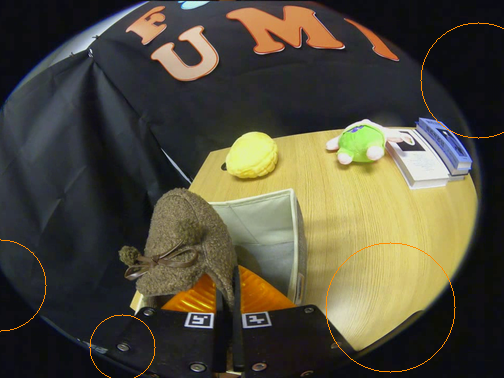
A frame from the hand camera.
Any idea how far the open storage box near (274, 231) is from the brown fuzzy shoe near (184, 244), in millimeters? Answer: Estimated: 192 millimeters.
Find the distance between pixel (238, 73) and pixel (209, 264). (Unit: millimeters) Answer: That's roughly 762 millimeters.
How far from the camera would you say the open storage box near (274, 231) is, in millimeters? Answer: Close to 282 millimeters.
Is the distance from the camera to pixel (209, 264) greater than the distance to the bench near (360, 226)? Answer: no
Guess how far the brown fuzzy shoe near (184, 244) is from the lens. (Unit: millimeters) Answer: The brown fuzzy shoe near (184, 244) sits about 114 millimeters away.
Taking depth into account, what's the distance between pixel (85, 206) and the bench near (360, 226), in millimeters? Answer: It comes to 990 millimeters.
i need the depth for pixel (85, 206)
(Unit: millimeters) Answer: Looks like 496 millimeters.
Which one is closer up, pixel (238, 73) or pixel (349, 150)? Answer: Should be pixel (349, 150).
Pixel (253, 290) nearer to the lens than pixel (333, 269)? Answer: yes
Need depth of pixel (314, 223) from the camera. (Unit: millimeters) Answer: Depth: 352 millimeters.
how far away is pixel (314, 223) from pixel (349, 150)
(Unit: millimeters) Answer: Estimated: 234 millimeters.
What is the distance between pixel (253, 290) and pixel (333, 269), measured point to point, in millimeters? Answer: Approximately 237 millimeters.
